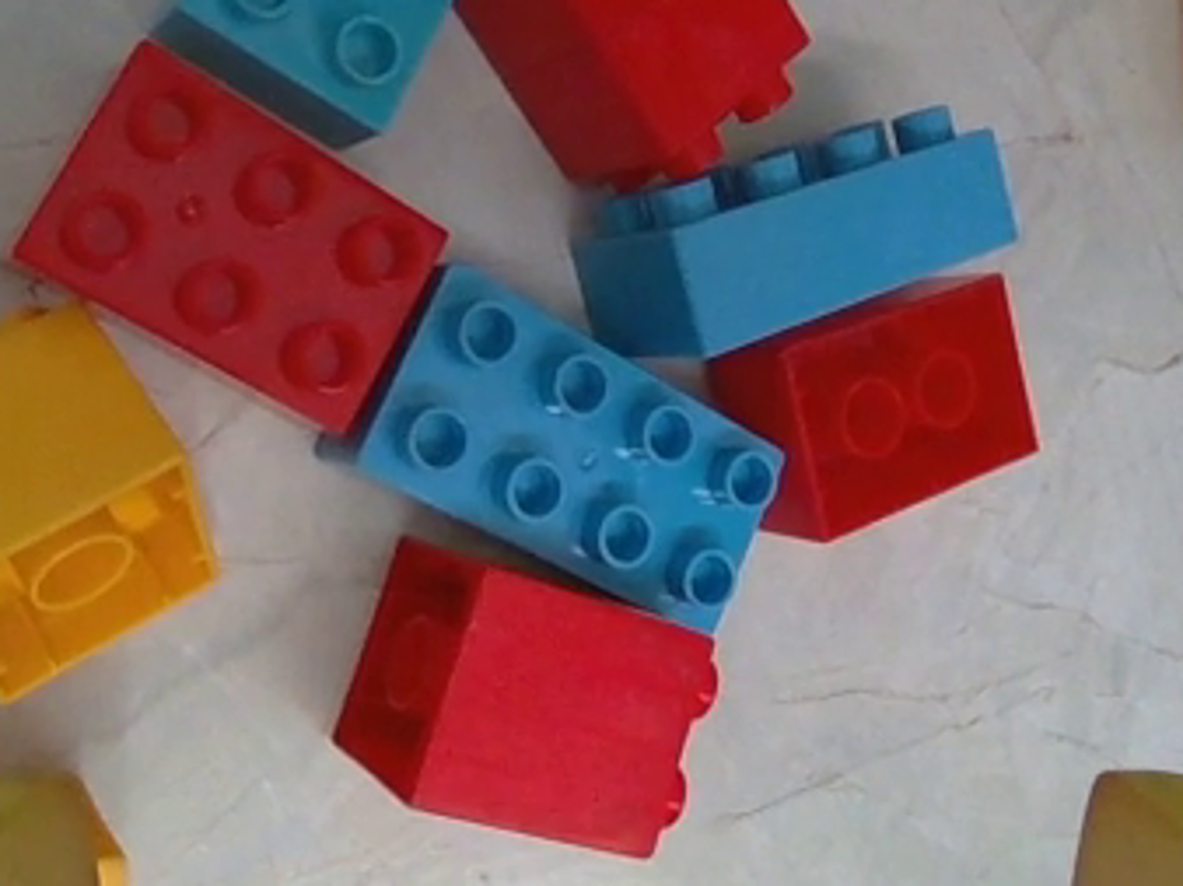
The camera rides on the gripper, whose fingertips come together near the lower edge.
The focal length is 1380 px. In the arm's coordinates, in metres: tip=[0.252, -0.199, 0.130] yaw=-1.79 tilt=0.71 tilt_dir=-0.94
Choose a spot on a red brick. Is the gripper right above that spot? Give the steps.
Red brick: at (523, 691)
Going straight down, the gripper lands at: (174, 627)
Error right in the image ≈ 0.037 m
Error up in the image ≈ -0.007 m
Image right, in the arm's axes = (cos(yaw), sin(yaw)) = (cos(-1.79), sin(-1.79)) = (-0.217, -0.976)
Image up, in the arm's axes = (-sin(yaw), cos(yaw)) = (0.976, -0.217)
Move = error right × image right + error up × image up = 0.037 × (-0.217, -0.976) + (-0.007) × (0.976, -0.217) = (-0.015, -0.035) m
New position = tip + move = (0.252, -0.199) + (-0.015, -0.035) = (0.237, -0.234) m
Distance to move = √((-0.015)² + (-0.035)²) = 0.038 m
Lined up (within 0.02 m)? 0.038 ≥ 0.02, so no
